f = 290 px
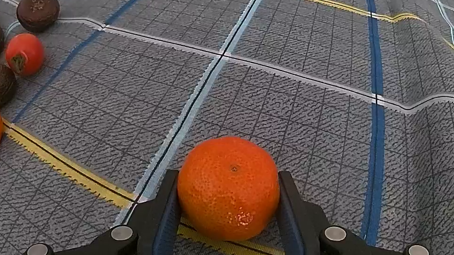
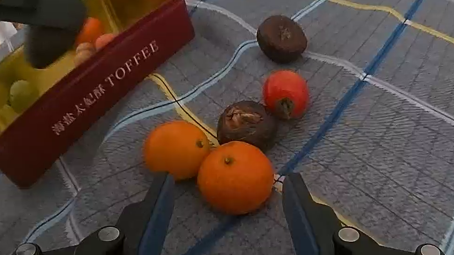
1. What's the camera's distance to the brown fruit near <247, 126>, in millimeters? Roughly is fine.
Approx. 166 millimeters.
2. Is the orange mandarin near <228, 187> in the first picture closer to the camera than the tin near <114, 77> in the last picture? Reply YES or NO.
YES.
